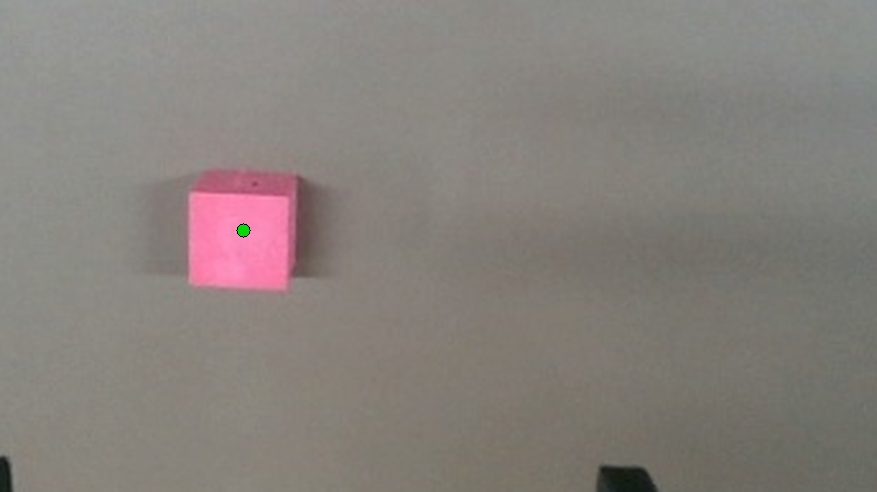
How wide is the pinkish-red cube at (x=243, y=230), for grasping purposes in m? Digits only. 0.067
